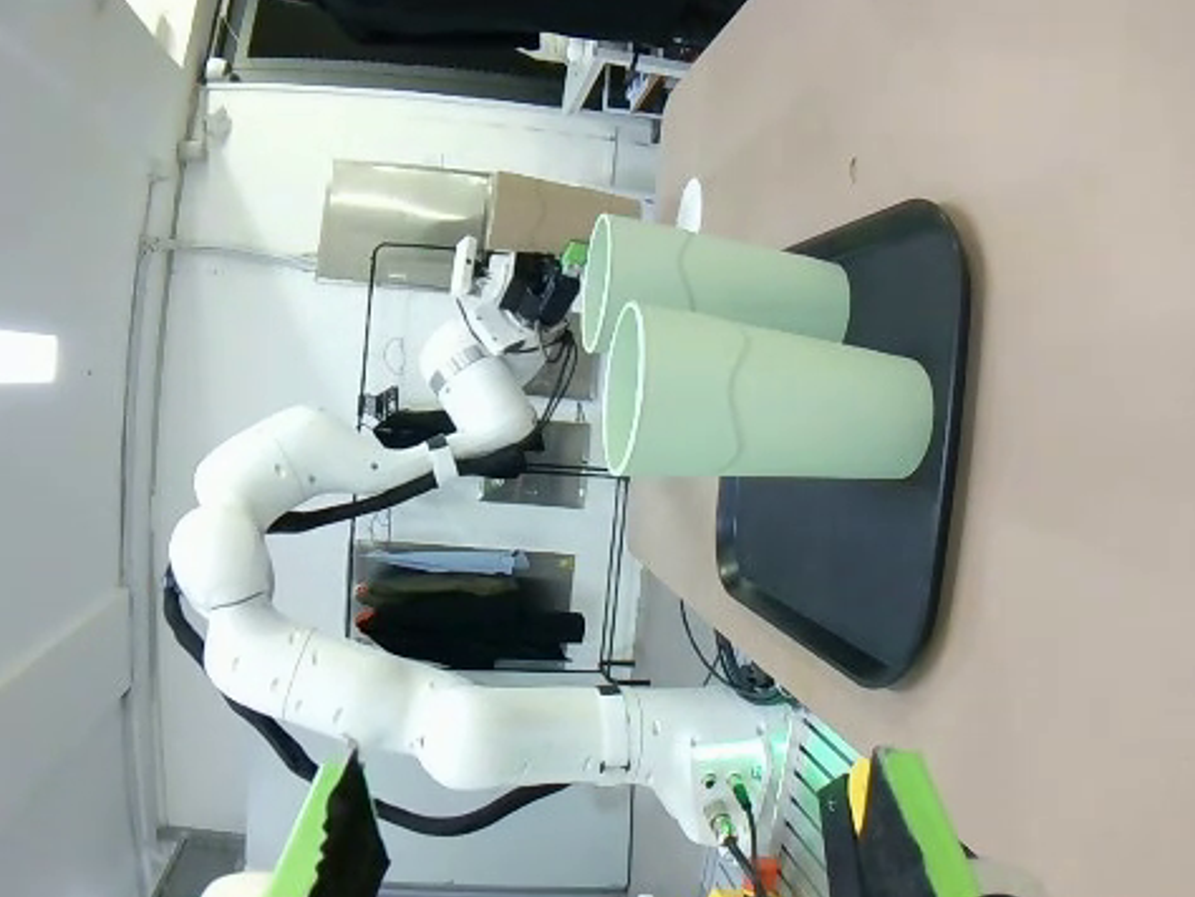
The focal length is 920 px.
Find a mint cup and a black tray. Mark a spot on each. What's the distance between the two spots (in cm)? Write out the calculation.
Mint cup: at (704, 394), depth ≈ 41.5 cm
Black tray: at (833, 558), depth ≈ 56.0 cm
Offset in the image plane ≈ 12.6 cm
Depth offset = 56.0 - 41.5 = 14.5 cm
Total distance = √(offset in the image plane² + depth offset²) = √(12.6² + 14.5²) = 19.2 cm
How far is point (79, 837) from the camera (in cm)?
323.9
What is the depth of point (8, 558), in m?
2.70
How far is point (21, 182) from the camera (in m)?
2.46
